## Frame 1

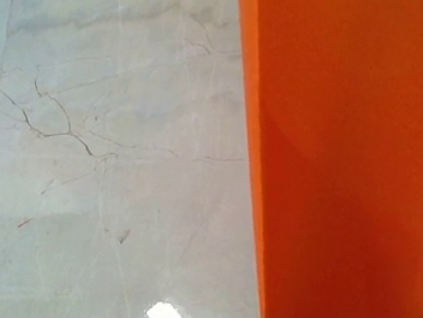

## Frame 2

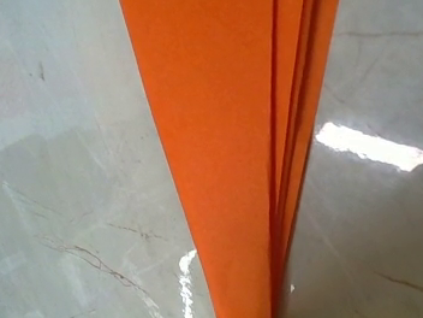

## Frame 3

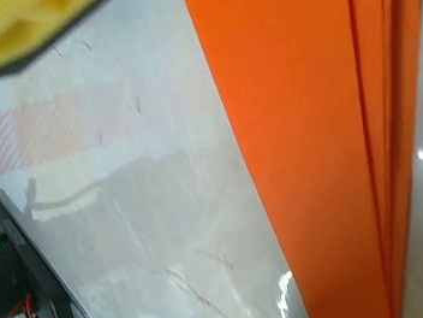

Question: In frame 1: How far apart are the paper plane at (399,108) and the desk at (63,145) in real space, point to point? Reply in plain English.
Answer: Just about 0.094 metres.

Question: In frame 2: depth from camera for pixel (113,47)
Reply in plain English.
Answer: About 0.093 metres from the camera.

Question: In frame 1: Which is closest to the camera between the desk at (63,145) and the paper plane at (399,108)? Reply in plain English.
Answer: It's the paper plane.

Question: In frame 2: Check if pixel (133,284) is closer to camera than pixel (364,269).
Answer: No

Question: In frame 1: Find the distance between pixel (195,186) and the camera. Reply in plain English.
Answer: The camera is 0.117 metres from pixel (195,186).

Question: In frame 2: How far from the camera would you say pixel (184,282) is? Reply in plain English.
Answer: Roughly 0.103 metres from the viewpoint.

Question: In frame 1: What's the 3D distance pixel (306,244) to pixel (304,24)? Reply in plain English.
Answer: ~0.052 metres

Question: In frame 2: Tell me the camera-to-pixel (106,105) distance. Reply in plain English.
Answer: About 0.102 metres from the camera.

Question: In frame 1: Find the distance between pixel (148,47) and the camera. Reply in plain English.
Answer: I'd estimate 0.136 metres.

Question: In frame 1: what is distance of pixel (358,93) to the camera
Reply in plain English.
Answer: Maybe 0.102 metres.

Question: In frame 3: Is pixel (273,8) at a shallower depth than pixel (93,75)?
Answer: Yes

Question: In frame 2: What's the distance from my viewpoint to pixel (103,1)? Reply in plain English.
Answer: Roughly 0.090 metres from the viewpoint.

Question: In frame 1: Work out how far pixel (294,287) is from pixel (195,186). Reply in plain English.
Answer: I get 0.035 metres.

